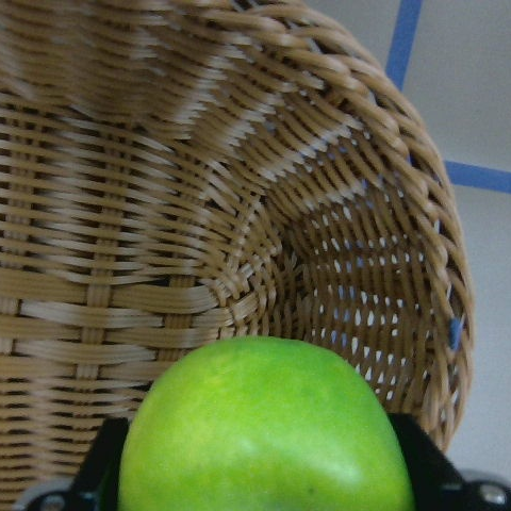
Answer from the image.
In the picture from the camera on the wrist, what's the up/down difference between the apple near (257, 423) and the gripper's direction line (centimeters)?
Answer: According to the wrist camera, the apple near (257, 423) sits relative to the claw's center line at 1.5 centimetres up.
